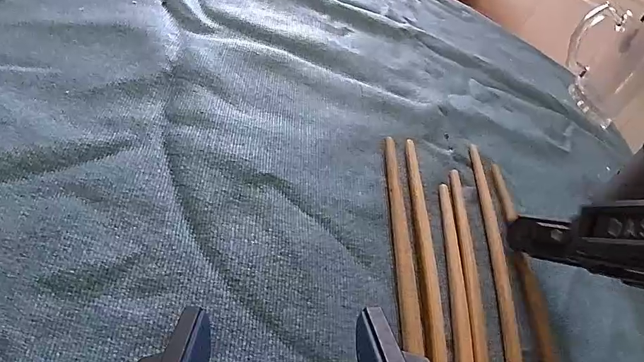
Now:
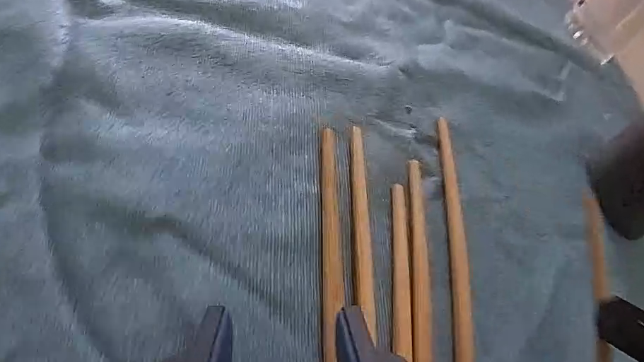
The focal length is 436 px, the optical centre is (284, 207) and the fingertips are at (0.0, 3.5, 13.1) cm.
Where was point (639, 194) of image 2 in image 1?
[638, 212]
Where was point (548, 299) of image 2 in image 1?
[567, 298]
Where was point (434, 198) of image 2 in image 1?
[472, 202]
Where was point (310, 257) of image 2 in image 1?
[383, 225]
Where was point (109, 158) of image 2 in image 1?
[224, 129]
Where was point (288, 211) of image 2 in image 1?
[363, 190]
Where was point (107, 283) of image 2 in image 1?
[224, 215]
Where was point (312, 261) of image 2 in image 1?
[384, 228]
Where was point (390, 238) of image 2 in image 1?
[441, 223]
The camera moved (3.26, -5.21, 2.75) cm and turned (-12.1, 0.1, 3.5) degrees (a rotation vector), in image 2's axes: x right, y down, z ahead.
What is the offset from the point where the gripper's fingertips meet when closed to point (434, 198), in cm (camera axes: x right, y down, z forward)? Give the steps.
Same point in image 1: (472, 202)
Lens distortion: small
Corrected for the turn = (472, 202) rotated by (12.1, -0.1, -3.5) degrees = (473, 96)
Disparity in y = 96 − 198 = -102 px
Pixels from centre = 96 − 207 = -111 px
Depth = (focal length × move down − pixels from centre × move ahead) / disparity = (436 × (-5.21) − (-111) × 2.75) / (-102) = (-2271.56 − (-305.25)) / (-102) = -1966.31 / (-102) = 19.3 cm
Right of the camera ≈ 6.9 cm
Down from the camera ≈ -0.4 cm
From the fingertips = (right, down, depth) − fingertips = (6.9, -0.4, 19.3) − (0.0, 3.5, 13.1) = (6.9, -3.9, 6.2) cm
Is that point where the fingertips would close? no
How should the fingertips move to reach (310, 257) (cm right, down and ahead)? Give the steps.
Same point in image 1: (383, 225)
Lens distortion: small
Corrected for the turn = (383, 225) rotated by (12.1, -0.1, -3.5) degrees = (382, 126)
Disparity in y = 126 − 257 = -131 px
Pixels from centre = 126 − 207 = -81 px
Depth = (focal length × move down − pixels from centre × move ahead) / disparity = (436 × (-5.21) − (-81) × 2.75) / (-131) = (-2271.56 − (-222.75)) / (-131) = -2048.81 / (-131) = 15.6 cm
Right of the camera = (x − centre x) × depth / focal length = (310 − 284) × 15.6 / 436 = 0.9 cm
Down from the camera = (y − centre y) × depth / focal length = (257 − 207) × 15.6 / 436 = 1.8 cm
From the fingertips = (right, down, depth) − fingertips = (0.9, 1.8, 15.6) − (0.0, 3.5, 13.1) = (0.9, -1.7, 2.5) cm
Is that point where the fingertips would close? no
